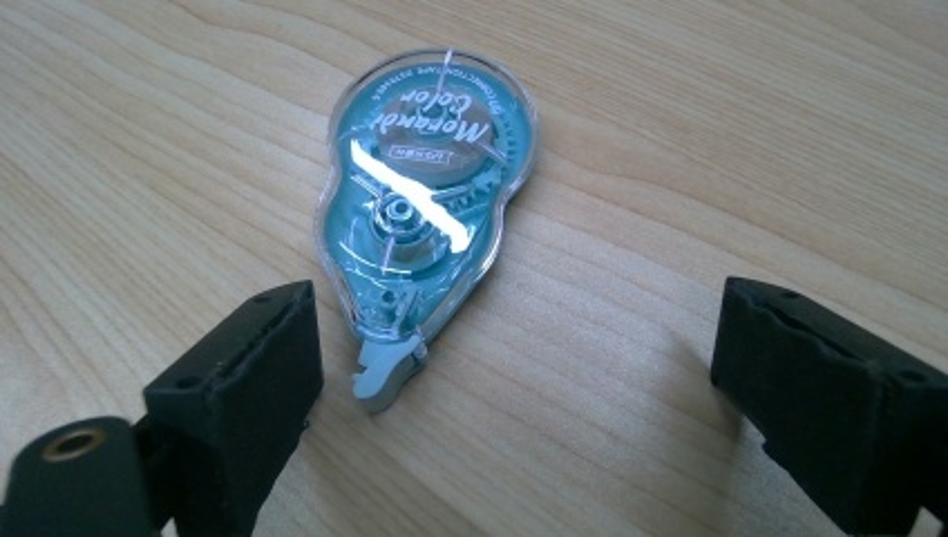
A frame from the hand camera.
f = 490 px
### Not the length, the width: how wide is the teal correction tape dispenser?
In reality, the teal correction tape dispenser is 4.1 centimeters wide.

